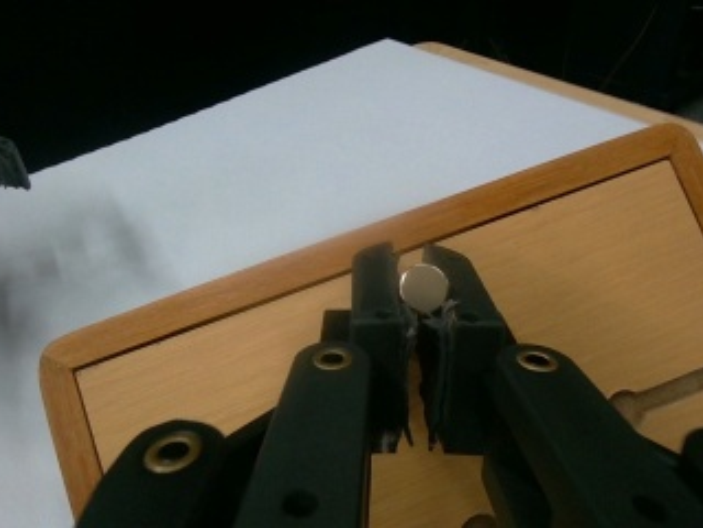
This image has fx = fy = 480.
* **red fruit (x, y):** Not in the image
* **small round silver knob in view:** True
